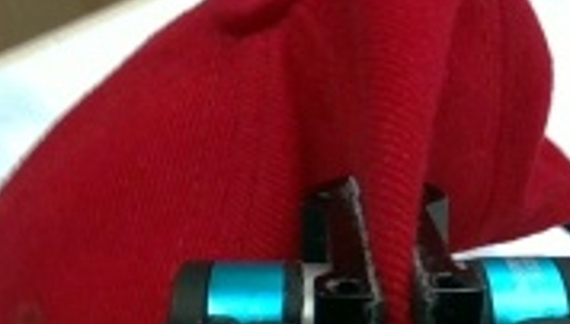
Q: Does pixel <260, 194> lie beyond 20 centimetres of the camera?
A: No
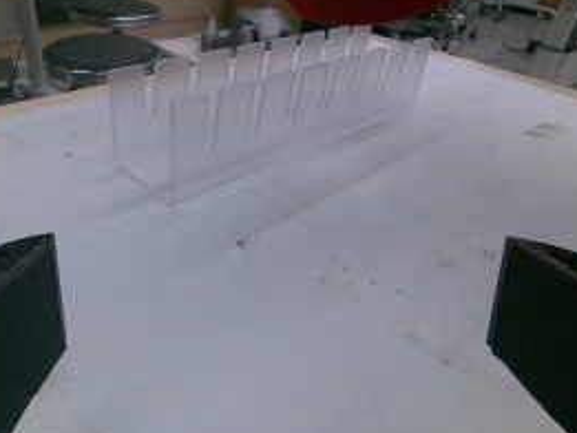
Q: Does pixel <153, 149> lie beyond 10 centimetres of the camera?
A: Yes
